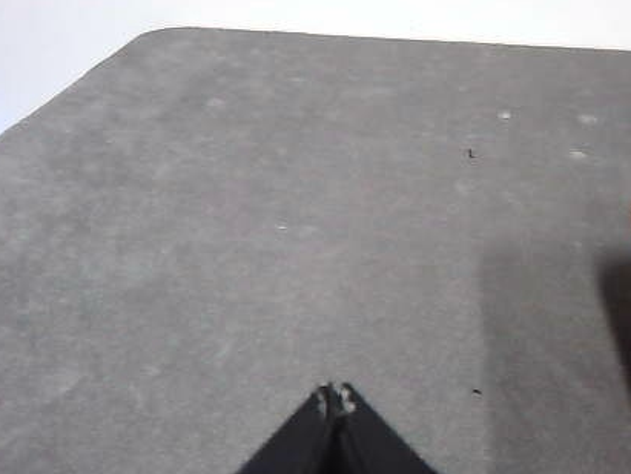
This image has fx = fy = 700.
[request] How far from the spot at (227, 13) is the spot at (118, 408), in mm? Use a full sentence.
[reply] Taking depth into account, the spot at (118, 408) and the spot at (227, 13) are 542 millimeters apart.
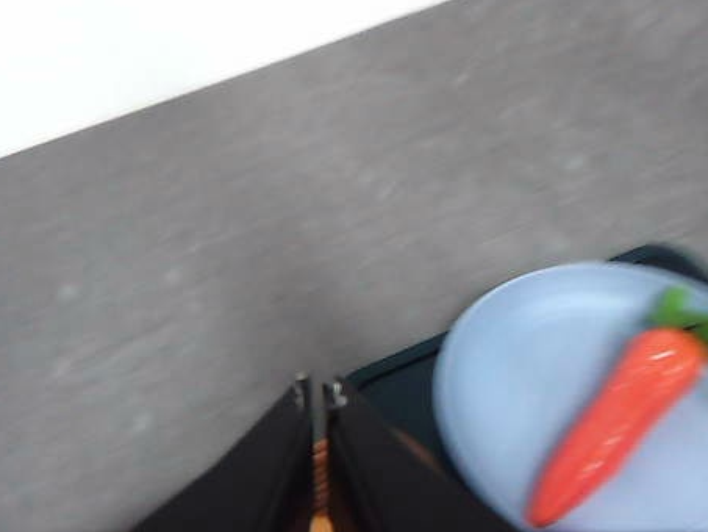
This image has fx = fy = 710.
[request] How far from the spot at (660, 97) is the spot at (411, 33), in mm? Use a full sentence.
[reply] Taking depth into account, the spot at (411, 33) and the spot at (660, 97) are 247 millimeters apart.
